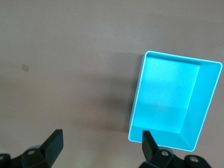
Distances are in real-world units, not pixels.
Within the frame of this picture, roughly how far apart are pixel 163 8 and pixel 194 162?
52.4 centimetres

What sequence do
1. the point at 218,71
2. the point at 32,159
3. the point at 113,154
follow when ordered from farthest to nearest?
the point at 113,154 → the point at 218,71 → the point at 32,159

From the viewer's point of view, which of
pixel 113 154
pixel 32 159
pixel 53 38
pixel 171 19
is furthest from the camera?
pixel 113 154

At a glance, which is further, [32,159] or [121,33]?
[121,33]

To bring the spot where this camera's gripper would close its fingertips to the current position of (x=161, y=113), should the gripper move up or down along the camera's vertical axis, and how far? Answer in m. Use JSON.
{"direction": "down", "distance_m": 0.059}

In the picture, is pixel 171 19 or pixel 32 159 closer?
pixel 32 159

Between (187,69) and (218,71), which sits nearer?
(218,71)

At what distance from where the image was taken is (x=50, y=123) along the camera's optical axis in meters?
0.602

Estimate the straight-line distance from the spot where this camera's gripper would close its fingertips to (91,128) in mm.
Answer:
456

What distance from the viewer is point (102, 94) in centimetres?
56.0

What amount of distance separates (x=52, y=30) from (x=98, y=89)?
0.960 ft

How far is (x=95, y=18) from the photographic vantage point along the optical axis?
0.504 m

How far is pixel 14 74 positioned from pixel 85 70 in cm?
30.8

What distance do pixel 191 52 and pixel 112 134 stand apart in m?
0.459

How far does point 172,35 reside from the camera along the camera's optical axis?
0.498m

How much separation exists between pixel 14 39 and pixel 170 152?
659 mm

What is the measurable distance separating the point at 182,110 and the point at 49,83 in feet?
1.837

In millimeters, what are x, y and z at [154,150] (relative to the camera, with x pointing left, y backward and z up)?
(-35, -113, -55)

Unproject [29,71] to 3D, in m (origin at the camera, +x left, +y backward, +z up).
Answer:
(0.350, -0.560, 0.053)

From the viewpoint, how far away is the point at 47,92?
0.573 meters

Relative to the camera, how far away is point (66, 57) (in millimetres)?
539

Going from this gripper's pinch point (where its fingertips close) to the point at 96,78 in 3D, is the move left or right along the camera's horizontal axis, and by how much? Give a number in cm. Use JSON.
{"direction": "left", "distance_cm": 5.4}

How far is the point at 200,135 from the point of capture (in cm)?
56.7

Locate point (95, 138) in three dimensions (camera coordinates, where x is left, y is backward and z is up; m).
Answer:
(0.076, -0.601, -0.240)

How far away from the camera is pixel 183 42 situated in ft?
1.641

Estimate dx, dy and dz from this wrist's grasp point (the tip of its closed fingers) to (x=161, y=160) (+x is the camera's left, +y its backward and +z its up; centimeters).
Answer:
(-4.6, 6.7, 0.5)

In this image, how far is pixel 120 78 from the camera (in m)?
0.542
